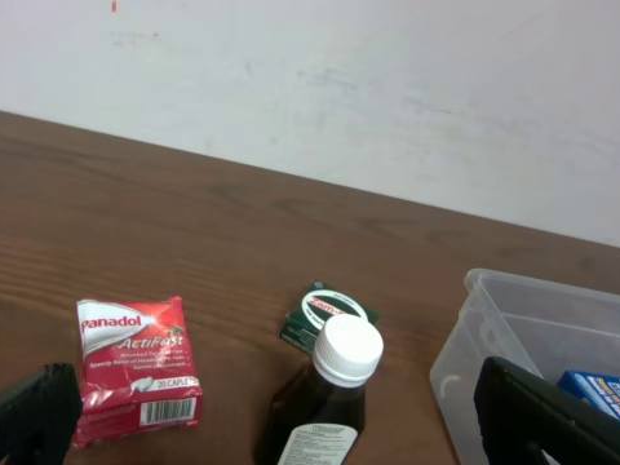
(1) I need to line up with the small green box near <323, 302>. How far sideways?
[1] right by 46 mm [2] left by 46 mm
Solution: 1
(2) how far till the fingertips are even with the white cap near <349, 340>
[1] 146 mm [2] 83 mm
Solution: 2
(3) Is the container near <556, 327> less than 600 mm from the gripper's fingertips?
[1] Yes [2] No
Solution: 1
(4) aligned with the white cap near <349, 340> within 32 mm?
[1] Yes [2] No
Solution: 2
